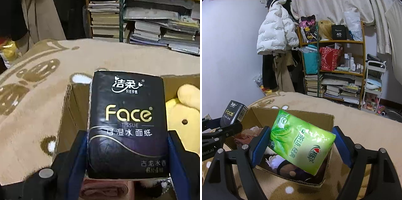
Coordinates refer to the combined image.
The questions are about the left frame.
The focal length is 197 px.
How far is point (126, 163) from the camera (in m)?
0.10
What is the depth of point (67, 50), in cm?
50.7
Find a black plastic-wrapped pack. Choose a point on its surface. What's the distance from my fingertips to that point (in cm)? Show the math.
Where the fingertips would meet: at (126, 135), depth ~ 13.1 cm
Black plastic-wrapped pack: at (126, 126), depth ~ 10.6 cm
Forward = object depth - fingertip depth = 10.6 - 13.1 = -2.5 cm
Right of the fingertips ~ 0.0 cm
Down from the fingertips ~ -1.2 cm
Total distance = sqrt(forward**2 + right**2 + down**2) = sqrt((-2.5)**2 + 0.0**2 + (-1.2)**2) = 2.8 cm
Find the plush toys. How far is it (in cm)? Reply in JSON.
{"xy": [193, 119], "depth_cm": 21.7}
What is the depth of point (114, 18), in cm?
101.6
